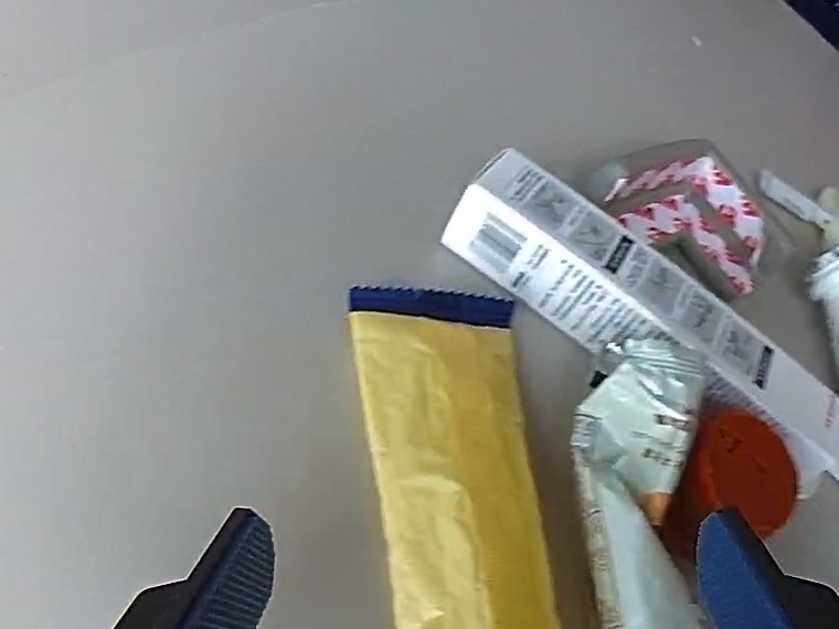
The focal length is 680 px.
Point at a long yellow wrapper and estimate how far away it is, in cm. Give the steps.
Pixel: (470, 575)
Opposite edges: (391, 594), (552, 574)
Size in the image = √((552 - 391)² + (594 - 574)²) = 162 px
Real size ≈ 3.6 cm
Distance = focal length × real size / size in the image = 680 × 3.6 / 162 = 15.1 cm
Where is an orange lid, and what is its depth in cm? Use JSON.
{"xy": [741, 476], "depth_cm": 16.7}
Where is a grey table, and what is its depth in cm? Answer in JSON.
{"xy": [101, 342], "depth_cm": 15.6}
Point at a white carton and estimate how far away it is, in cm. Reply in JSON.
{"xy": [640, 305], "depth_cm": 18.9}
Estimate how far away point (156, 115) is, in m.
0.194
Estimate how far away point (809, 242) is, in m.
0.288
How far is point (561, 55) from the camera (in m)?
0.288
